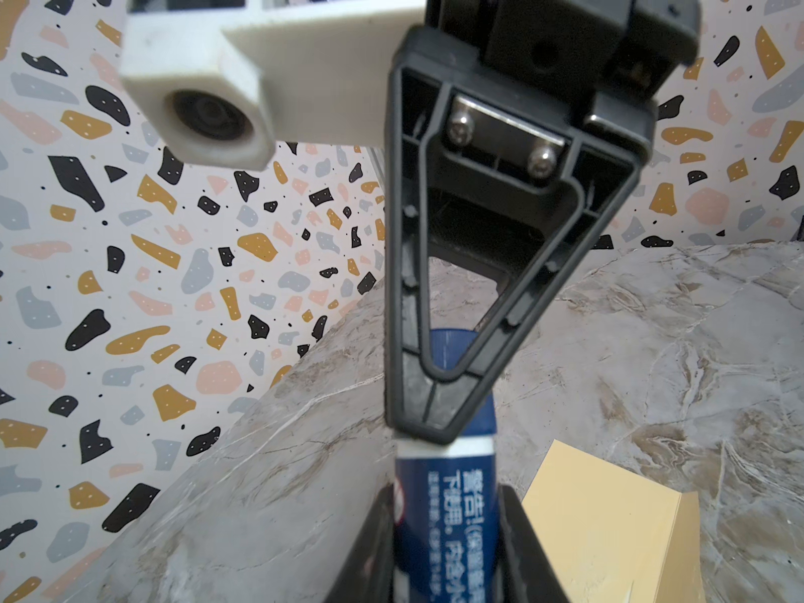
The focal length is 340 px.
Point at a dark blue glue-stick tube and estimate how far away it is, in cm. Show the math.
Position in the image: (446, 505)
Edge pixels: (394, 497), (496, 498)
Apparent size = sqrt((496 - 394)**2 + (498 - 497)**2) = 102 px
True size ~ 2.4 cm
Depth = focal length * true size / apparent size = 340 * 2.4 / 102 = 8.0 cm
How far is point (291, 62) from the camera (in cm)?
9.6
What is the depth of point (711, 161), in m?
0.512
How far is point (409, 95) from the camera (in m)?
0.081
